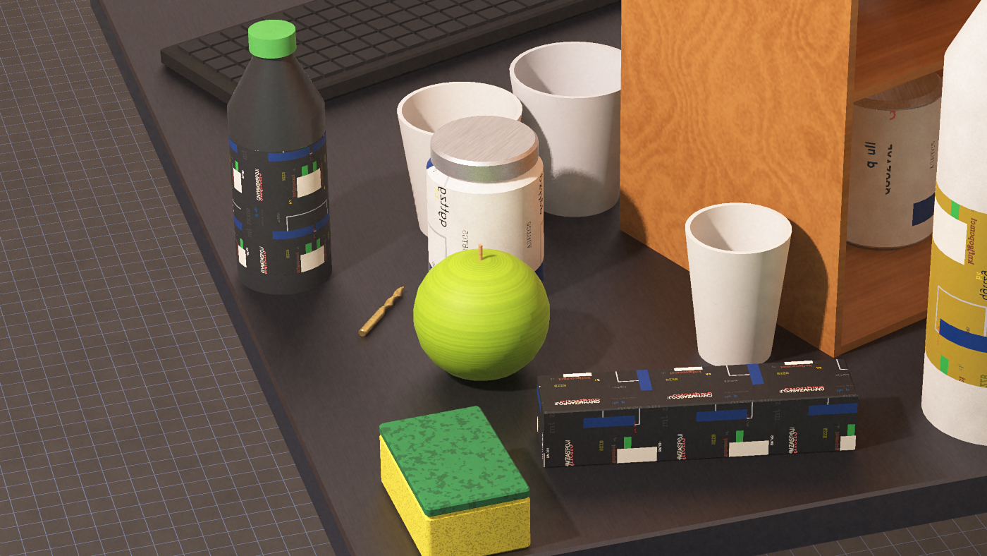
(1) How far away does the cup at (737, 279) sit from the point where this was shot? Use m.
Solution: 1.85 m
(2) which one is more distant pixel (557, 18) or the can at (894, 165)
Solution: pixel (557, 18)
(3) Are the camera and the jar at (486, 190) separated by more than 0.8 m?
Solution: yes
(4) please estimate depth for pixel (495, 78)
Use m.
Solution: 2.25 m
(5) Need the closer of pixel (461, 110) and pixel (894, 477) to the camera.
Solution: pixel (894, 477)
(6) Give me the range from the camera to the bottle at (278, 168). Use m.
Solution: 1.93 m
